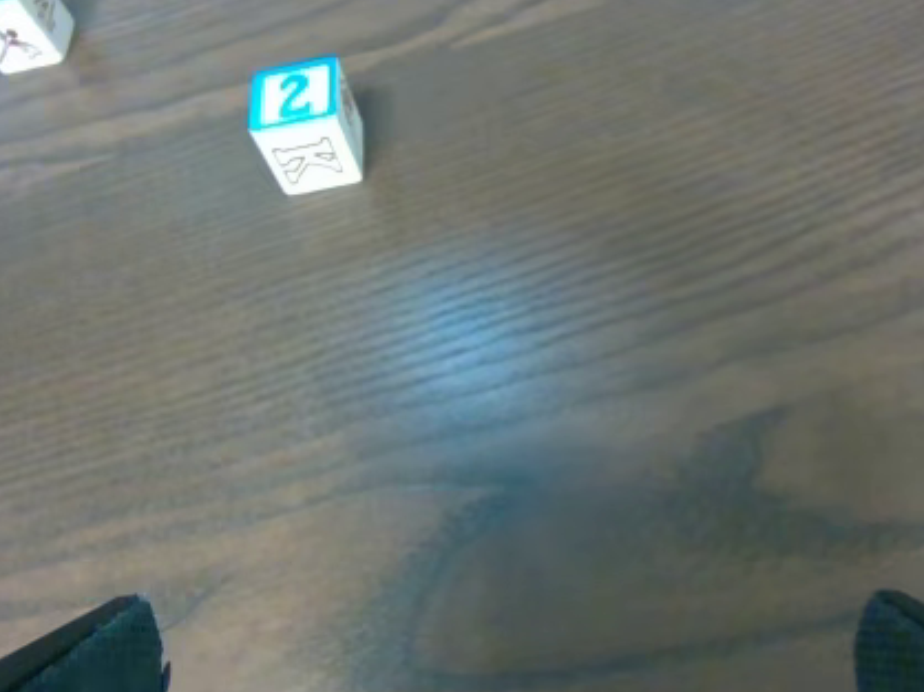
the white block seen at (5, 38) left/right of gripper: left
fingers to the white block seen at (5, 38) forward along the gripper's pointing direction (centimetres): 26
